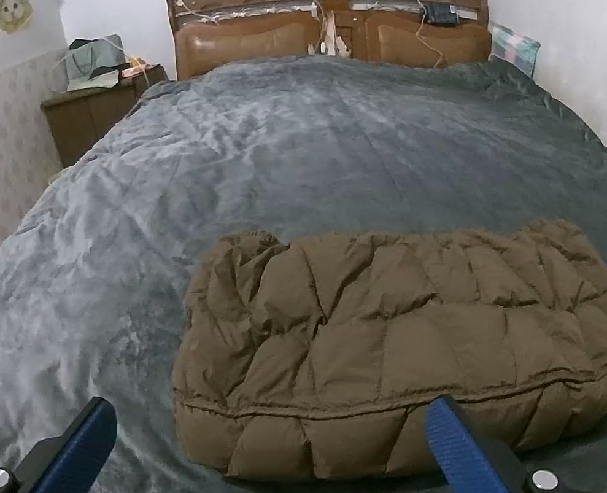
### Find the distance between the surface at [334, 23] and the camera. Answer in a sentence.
Relative to the camera, the surface at [334, 23] sits at a depth of 176.4 centimetres.

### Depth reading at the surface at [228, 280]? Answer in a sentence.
Looking through the camera, the surface at [228, 280] is about 36.0 centimetres away.

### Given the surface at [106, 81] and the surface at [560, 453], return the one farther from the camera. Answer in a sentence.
Of the surface at [106, 81] and the surface at [560, 453], the one with the larger depth is the surface at [106, 81].

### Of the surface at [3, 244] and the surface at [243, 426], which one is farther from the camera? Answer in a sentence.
Given the surface at [243, 426] and the surface at [3, 244], the farther one from the lens is the surface at [3, 244].

